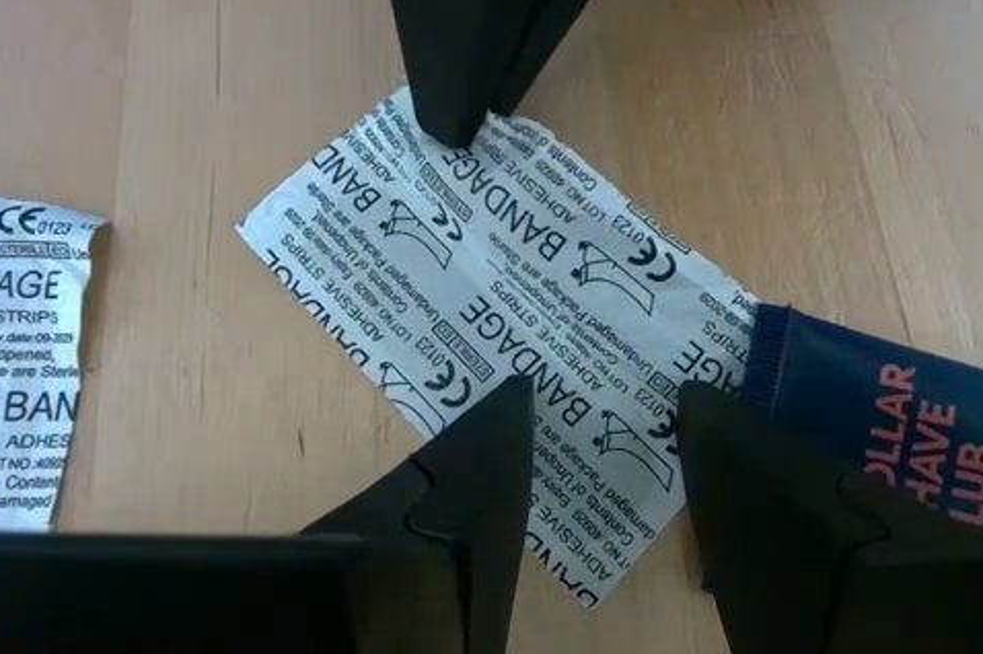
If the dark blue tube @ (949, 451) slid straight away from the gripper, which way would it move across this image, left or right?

right

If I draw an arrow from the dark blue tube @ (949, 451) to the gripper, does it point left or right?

left

